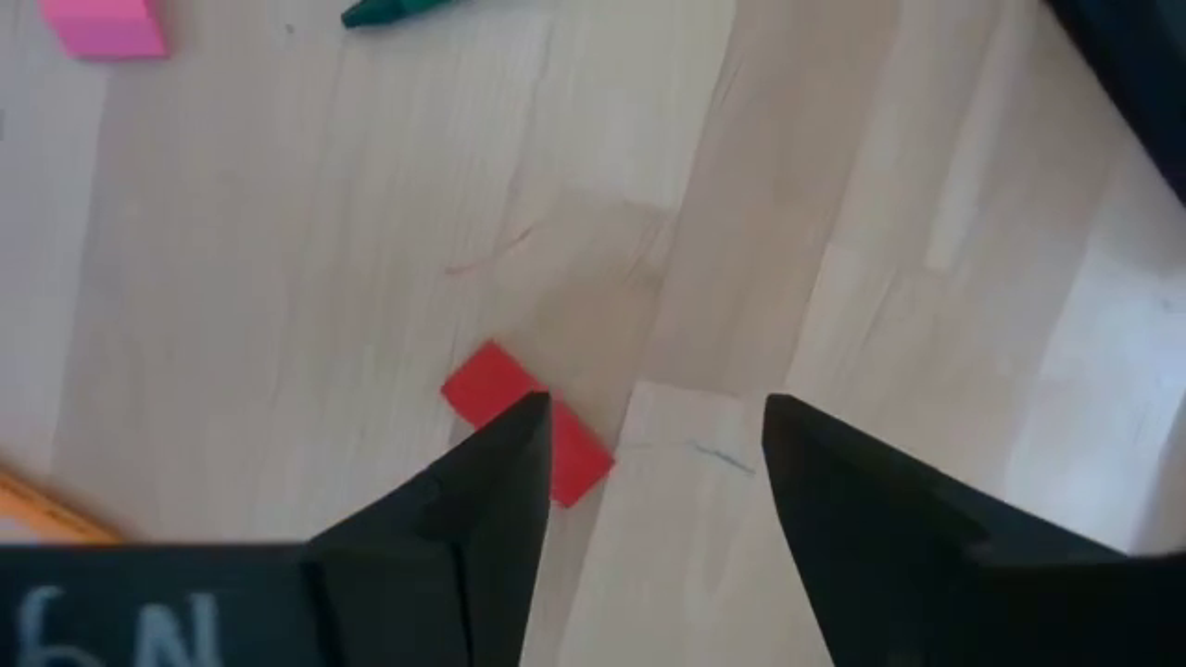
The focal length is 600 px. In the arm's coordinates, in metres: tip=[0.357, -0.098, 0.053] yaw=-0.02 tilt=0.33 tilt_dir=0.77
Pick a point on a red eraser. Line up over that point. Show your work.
Red eraser: at (486, 384)
Going straight down, the gripper lands at: (576, 368)
Gap right in the picture ≈ -0.025 m
Gap up in the picture ≈ -0.002 m
Picture right, in the arm's axes = (cos(yaw), sin(yaw)) = (cos(-0.02), sin(-0.02)) = (1.000, -0.020)
Picture up, in the arm's axes = (-sin(yaw), cos(yaw)) = (0.020, 1.000)
Move = gap right · picture right + gap up · picture up = -0.025 · (1.000, -0.020) + (-0.002) · (0.020, 1.000) = (-0.025, -0.002) m
New position = tip + move = (0.357, -0.098) + (-0.025, -0.002) = (0.332, -0.100) m
Distance to move = √((-0.025)² + (-0.002)²) = 0.025 m
Already lined up (within 0.02 m)? 0.025 ≥ 0.02, so no
